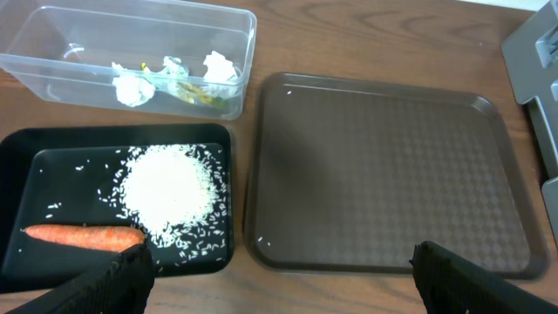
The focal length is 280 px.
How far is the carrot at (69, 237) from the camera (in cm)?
32.4
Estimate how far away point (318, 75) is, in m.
0.474
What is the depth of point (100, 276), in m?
0.070
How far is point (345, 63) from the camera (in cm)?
50.2
